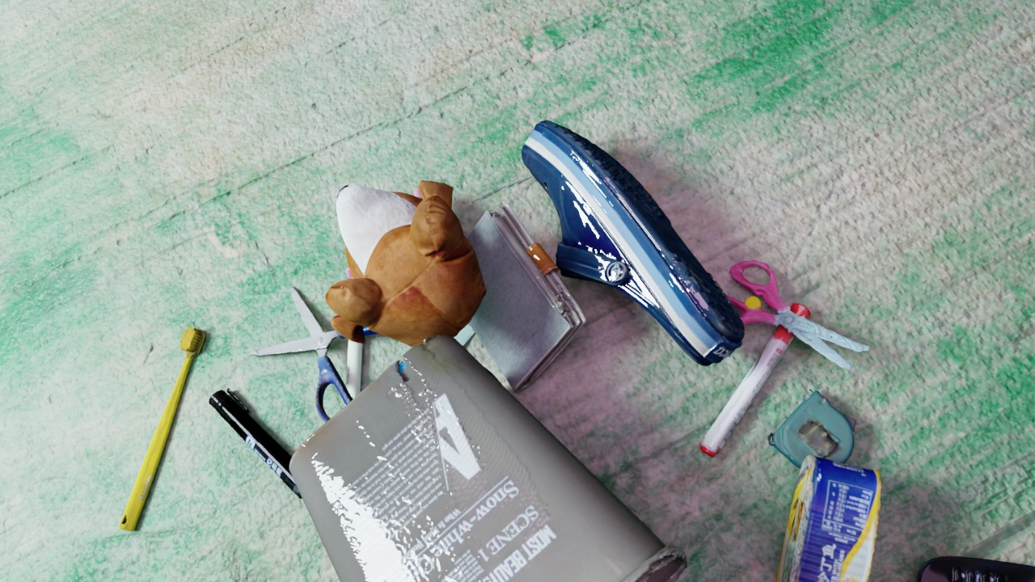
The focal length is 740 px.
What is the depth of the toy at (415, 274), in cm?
60.2
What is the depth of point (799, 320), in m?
0.591
